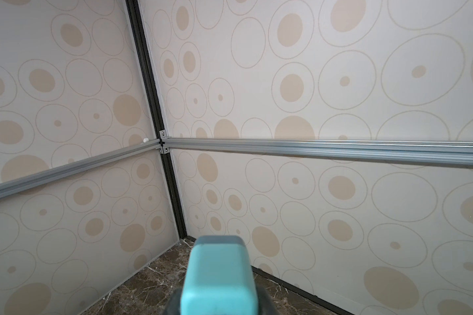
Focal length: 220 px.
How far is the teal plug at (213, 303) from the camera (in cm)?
7.1
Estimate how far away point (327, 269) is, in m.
0.62
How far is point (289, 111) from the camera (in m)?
0.54
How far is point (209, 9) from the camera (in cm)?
59.3
